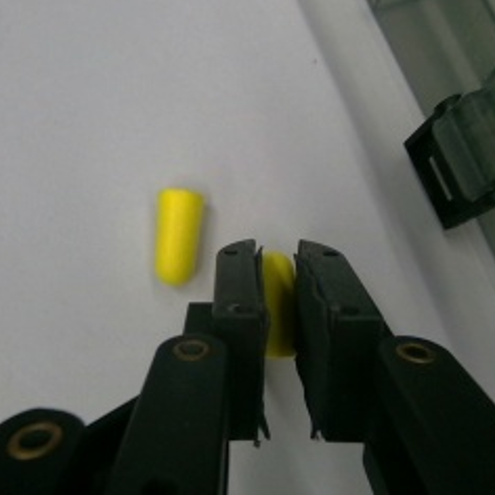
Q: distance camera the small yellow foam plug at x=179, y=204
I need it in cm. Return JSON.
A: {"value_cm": 11.8}
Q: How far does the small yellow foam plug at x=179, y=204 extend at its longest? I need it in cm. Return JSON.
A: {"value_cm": 2.4}
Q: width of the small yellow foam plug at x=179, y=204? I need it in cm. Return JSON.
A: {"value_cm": 1.0}
